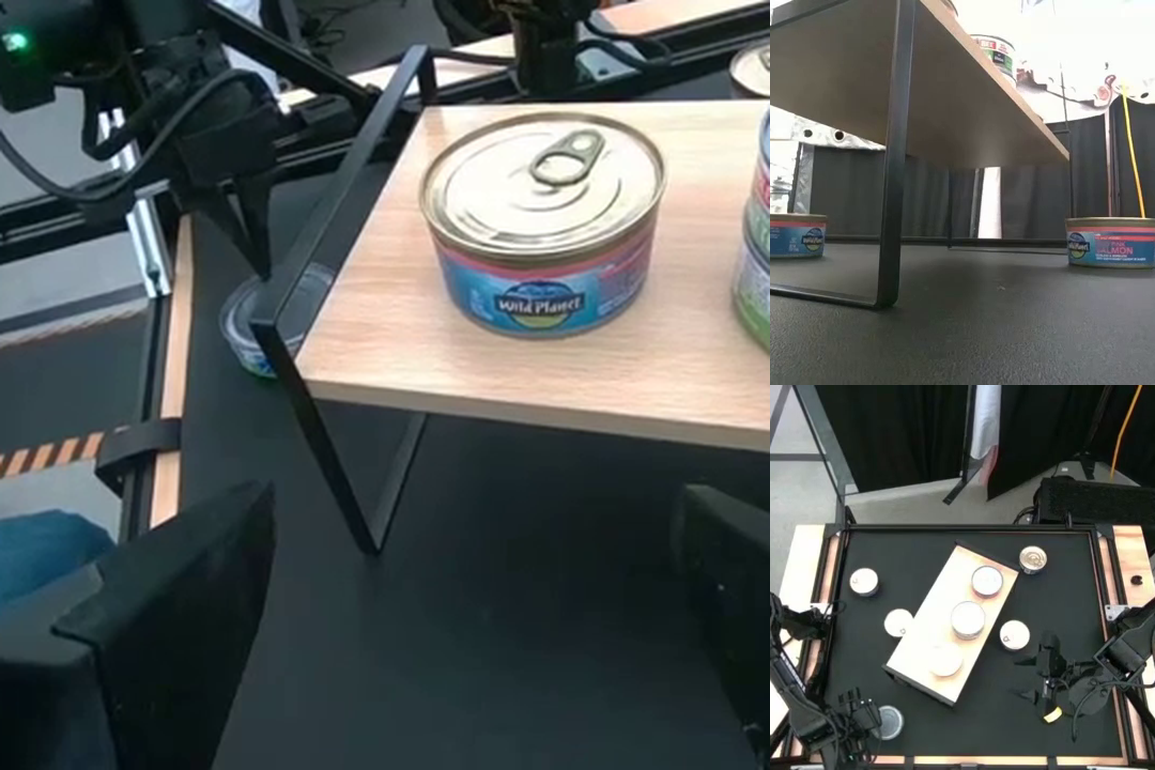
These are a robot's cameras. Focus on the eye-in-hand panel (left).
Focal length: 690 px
Q1. Where is the salmon tin at (552,226) left-right relative to the gripper fingers, and how far?
A1. 3.5 cm to the right or so.

Q2. How far ahead of the fingertips, along the approach axis, is the salmon tin at (552,226)?
A2. Around 13.9 cm to go.

